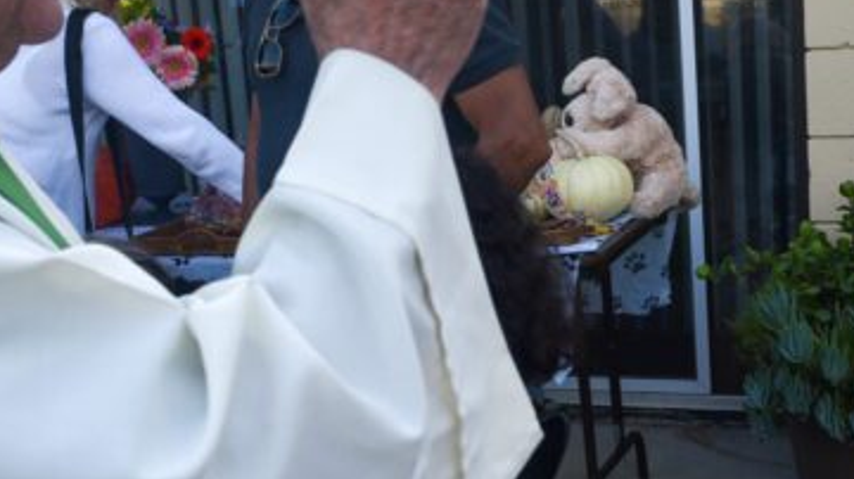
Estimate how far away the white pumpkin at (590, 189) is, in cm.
454.3
